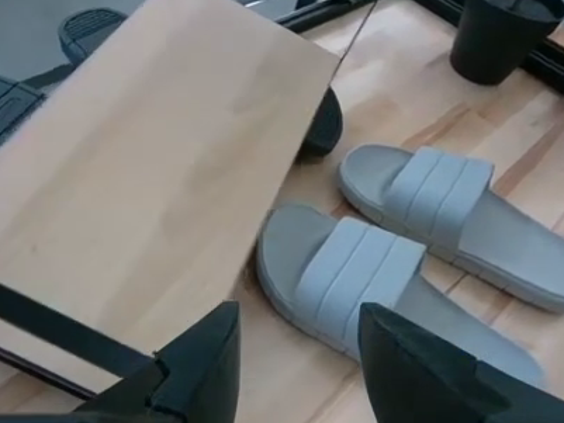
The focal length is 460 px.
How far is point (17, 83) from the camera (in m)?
0.383
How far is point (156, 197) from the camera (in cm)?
34.3
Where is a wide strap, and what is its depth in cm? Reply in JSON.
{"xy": [363, 266], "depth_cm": 34.6}
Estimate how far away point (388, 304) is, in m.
0.323
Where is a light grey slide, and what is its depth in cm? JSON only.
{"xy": [419, 193], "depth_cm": 40.7}
